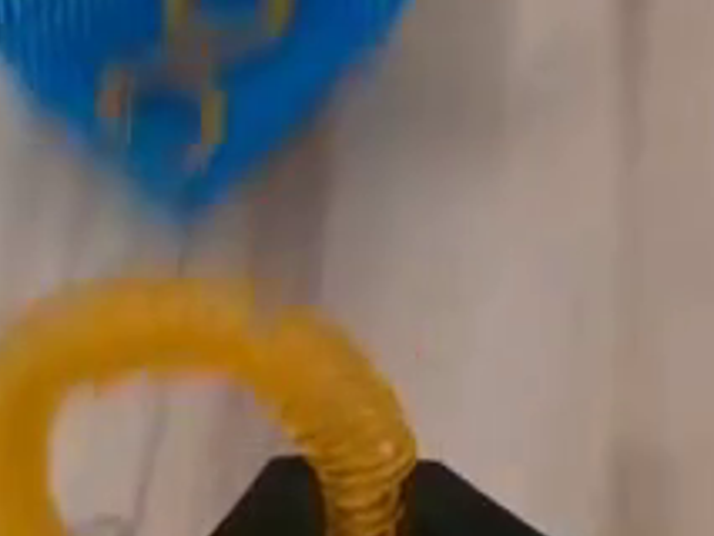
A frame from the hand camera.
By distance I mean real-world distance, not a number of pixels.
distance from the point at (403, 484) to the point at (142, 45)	13.8 inches
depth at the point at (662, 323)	16.2 inches
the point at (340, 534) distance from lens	4.0 inches
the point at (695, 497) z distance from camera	15.2 inches
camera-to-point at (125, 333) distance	4.5 inches
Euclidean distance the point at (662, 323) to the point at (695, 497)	2.6 inches
